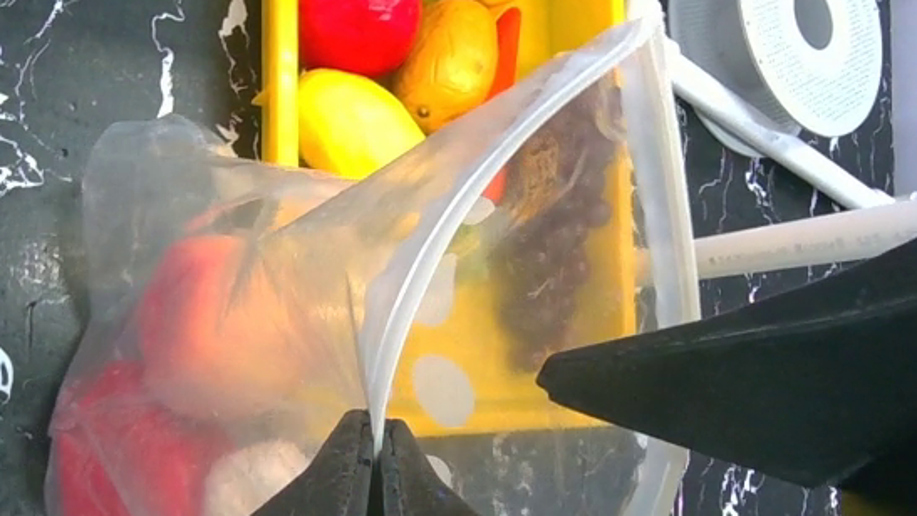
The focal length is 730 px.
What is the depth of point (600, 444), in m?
0.208
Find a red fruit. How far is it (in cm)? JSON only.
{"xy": [361, 10], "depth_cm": 37.6}
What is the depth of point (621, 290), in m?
0.201
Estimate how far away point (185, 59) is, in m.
0.398
